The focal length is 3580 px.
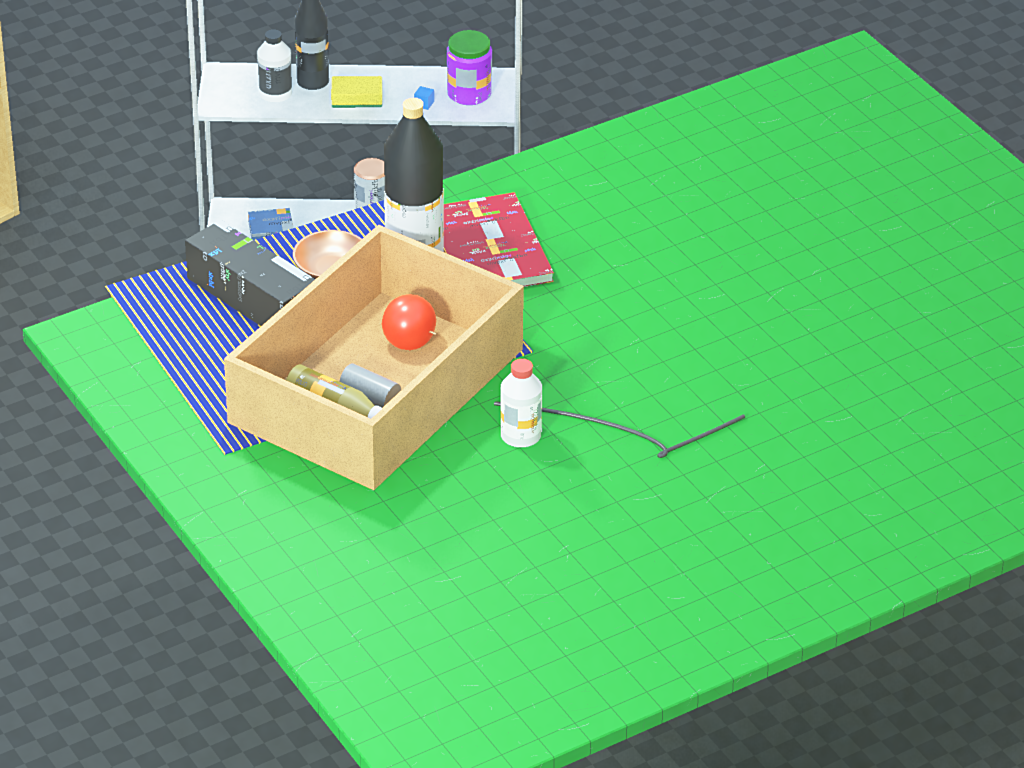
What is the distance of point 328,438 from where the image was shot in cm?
506.3

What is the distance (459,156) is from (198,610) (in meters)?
1.350

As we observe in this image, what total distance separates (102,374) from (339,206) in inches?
63.93

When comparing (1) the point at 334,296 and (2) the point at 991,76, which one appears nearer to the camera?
(1) the point at 334,296

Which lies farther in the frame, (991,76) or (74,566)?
(991,76)

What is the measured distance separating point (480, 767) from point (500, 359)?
0.805 metres

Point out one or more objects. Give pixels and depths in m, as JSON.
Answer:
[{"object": "bowl", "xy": [322, 250], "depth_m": 5.477}, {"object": "bottle", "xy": [521, 406], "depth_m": 5.096}]

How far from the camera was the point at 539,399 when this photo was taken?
5.108m

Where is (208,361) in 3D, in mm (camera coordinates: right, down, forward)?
(-448, -33, 5283)

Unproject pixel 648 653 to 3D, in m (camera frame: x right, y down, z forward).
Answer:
(0.184, 0.364, 4.824)

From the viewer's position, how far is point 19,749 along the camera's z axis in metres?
5.737

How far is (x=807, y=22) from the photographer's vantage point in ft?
24.063

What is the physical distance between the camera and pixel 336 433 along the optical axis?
5.046 m

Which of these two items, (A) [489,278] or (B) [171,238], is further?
(B) [171,238]

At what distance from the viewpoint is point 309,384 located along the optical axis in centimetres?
517.1

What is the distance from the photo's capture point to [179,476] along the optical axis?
5.091 meters

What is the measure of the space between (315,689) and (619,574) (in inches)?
18.48

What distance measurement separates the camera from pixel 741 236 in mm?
5530
